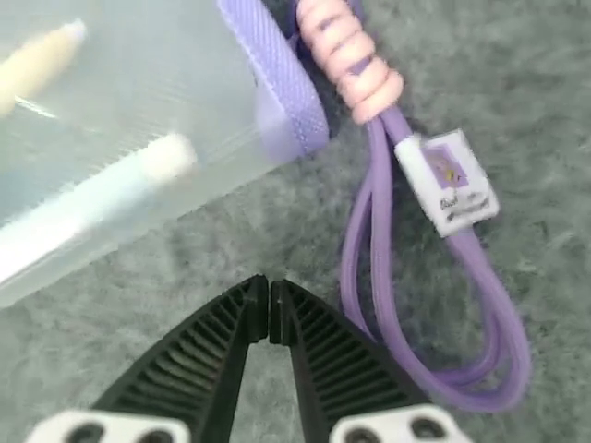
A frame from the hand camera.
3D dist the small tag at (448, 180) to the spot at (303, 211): 0.045 m.
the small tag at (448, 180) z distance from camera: 0.122 m.
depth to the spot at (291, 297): 0.117 m.
